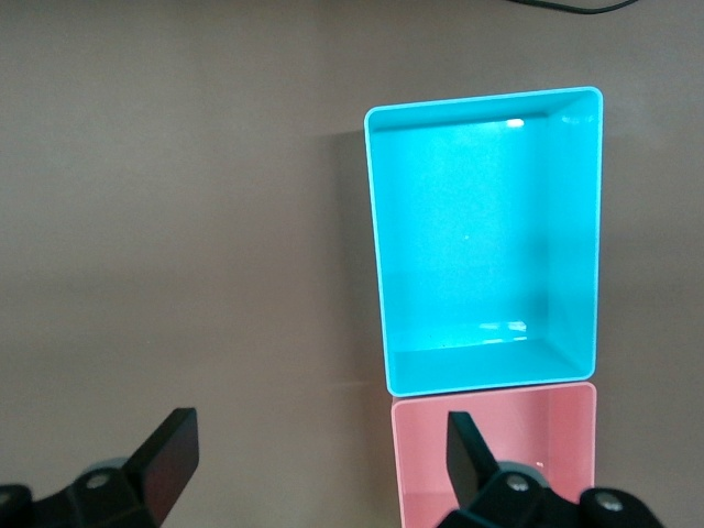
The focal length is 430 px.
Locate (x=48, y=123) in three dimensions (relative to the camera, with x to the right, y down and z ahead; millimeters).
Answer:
(-378, -176, 520)

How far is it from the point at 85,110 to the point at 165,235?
0.177 m

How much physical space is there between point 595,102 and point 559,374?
0.298m

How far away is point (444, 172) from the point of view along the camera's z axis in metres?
0.533

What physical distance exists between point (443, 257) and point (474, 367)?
14.4 cm

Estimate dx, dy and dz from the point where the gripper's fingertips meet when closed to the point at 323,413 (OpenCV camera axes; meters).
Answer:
(-0.033, 0.148, 0.438)

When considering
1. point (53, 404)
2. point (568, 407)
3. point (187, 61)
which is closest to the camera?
point (187, 61)

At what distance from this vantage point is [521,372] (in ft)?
1.652

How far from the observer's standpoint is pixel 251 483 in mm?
624

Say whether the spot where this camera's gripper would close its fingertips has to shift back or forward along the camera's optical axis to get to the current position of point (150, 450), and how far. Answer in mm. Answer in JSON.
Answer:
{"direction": "back", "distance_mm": 44}

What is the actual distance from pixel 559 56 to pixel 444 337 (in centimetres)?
37.6

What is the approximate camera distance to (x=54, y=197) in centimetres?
53.8

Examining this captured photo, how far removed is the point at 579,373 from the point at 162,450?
49.1 centimetres

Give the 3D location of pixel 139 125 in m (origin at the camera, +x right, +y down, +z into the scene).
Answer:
(-0.266, -0.173, 0.521)

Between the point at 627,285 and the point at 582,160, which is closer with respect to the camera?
the point at 582,160

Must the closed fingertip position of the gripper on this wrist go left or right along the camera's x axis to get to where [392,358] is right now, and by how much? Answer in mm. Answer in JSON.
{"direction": "right", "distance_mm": 60}

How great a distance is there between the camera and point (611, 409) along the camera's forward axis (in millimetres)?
601

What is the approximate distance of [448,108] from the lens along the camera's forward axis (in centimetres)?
44.4

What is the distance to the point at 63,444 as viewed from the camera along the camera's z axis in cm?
61.0

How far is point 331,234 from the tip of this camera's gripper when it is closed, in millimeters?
399

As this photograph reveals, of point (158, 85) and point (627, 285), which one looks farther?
point (627, 285)

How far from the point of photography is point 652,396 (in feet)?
1.956

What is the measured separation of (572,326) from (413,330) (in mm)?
196

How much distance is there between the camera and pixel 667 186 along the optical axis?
1.761 feet

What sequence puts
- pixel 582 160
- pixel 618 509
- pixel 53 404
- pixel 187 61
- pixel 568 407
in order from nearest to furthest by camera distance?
pixel 618 509 → pixel 582 160 → pixel 187 61 → pixel 568 407 → pixel 53 404

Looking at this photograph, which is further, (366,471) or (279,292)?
(366,471)

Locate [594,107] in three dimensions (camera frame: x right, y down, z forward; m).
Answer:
(0.242, -0.161, 0.426)
